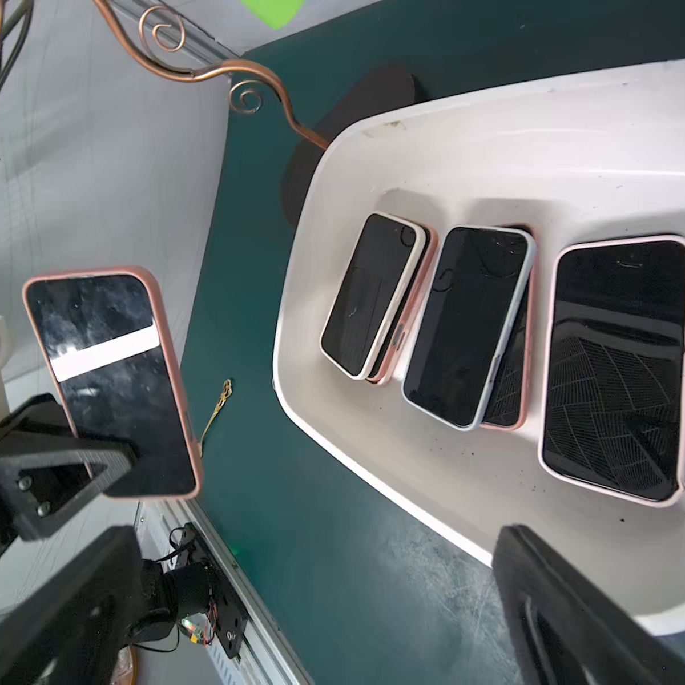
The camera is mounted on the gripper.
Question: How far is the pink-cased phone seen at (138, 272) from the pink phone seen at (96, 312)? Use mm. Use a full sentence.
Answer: A string stretched from the pink-cased phone seen at (138, 272) to the pink phone seen at (96, 312) would measure 32 millimetres.

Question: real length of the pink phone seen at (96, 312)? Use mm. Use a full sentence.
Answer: The true length of the pink phone seen at (96, 312), not its pixel size, is 134 millimetres.

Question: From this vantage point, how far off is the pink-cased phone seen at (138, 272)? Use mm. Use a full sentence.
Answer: Measured from the camera, the pink-cased phone seen at (138, 272) is 203 millimetres away.

